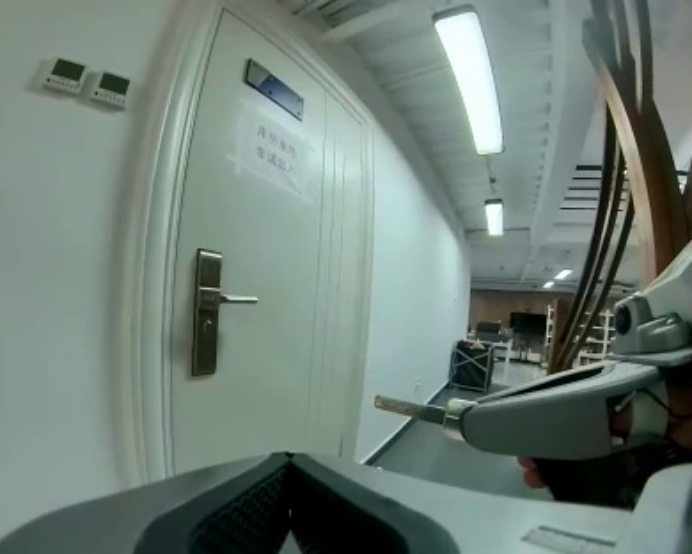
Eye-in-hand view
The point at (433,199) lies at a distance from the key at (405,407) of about 109.1 in.
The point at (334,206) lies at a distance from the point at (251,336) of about 25.8 in.
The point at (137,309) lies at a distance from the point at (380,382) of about 55.7 in.
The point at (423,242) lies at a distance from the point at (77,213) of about 88.6 in.
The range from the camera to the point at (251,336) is 29.1 in.
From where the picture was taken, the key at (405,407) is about 6.1 in away.
